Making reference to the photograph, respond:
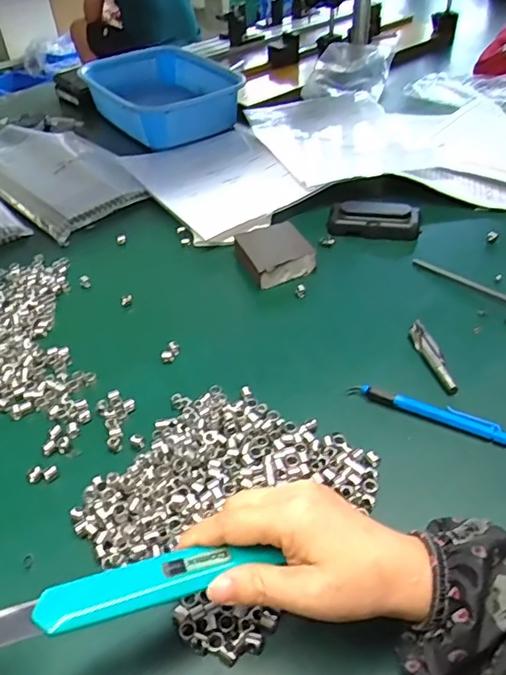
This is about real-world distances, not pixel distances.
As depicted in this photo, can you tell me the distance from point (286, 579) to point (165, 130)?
2.451 feet

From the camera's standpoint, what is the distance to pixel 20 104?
107.0cm

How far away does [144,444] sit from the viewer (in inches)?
16.85

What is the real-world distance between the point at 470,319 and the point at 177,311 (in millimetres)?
298

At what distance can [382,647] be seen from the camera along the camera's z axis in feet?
1.020

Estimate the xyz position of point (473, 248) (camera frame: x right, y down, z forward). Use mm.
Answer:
(266, -107, 647)

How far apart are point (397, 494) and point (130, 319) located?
0.318 m

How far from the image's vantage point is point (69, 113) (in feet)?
3.532

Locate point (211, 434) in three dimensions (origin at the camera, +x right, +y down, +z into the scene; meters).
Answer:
(-0.033, 0.076, 0.419)

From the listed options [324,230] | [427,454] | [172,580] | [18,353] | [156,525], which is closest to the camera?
[172,580]

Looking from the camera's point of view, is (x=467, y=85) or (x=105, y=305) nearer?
(x=105, y=305)

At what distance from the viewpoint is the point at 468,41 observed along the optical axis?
1.774 m

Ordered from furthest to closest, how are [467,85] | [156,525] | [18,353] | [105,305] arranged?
[467,85]
[105,305]
[18,353]
[156,525]

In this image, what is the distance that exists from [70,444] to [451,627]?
304mm

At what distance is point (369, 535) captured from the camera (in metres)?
0.278

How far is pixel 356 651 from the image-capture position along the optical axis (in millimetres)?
315

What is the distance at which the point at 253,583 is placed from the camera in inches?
10.55

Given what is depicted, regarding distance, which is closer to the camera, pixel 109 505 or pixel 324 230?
pixel 109 505

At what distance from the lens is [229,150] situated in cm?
83.6

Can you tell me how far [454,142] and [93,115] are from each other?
0.671m

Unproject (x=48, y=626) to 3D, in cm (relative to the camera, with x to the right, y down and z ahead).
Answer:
(-9.4, 13.3, 24.7)

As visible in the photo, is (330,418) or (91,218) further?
(91,218)

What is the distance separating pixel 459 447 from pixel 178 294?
1.059 feet
